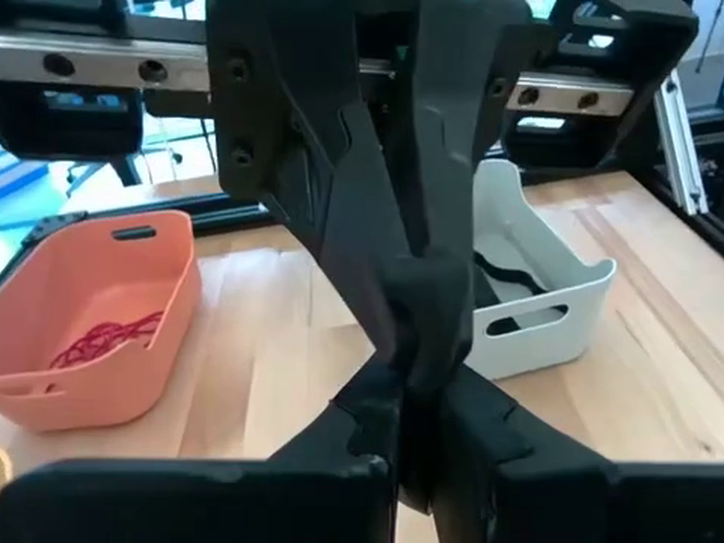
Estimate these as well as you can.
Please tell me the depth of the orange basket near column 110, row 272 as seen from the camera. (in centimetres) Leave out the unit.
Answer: 50.1
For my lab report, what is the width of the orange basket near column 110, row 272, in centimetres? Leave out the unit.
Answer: 21.3
